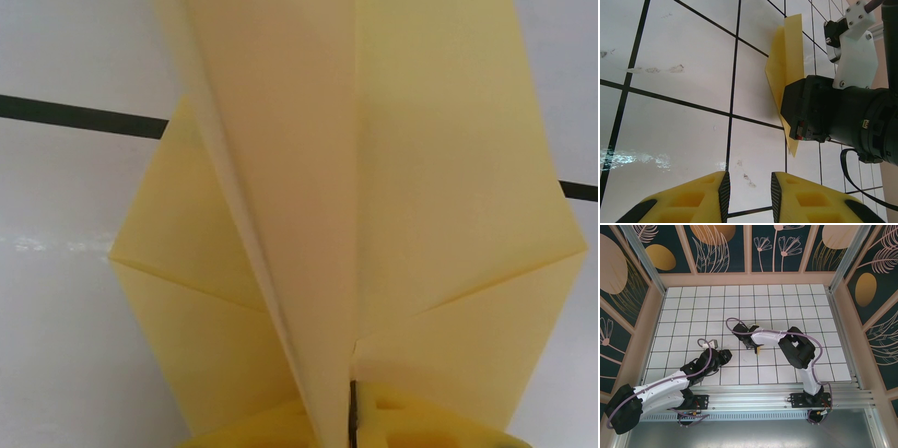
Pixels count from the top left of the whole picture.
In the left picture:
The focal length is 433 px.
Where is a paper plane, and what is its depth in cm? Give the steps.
Location: (360, 199)
Edge pixels: (116, 241), (583, 241)
Size in the image = 583 − 116 = 467 px
Actual size ≈ 10.5 cm
Distance from the camera = focal length × actual size ÷ size in the image = 433 × 10.5 ÷ 467 = 9.7 cm
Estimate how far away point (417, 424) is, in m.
0.070
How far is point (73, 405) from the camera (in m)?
0.078
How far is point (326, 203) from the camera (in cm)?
8.9
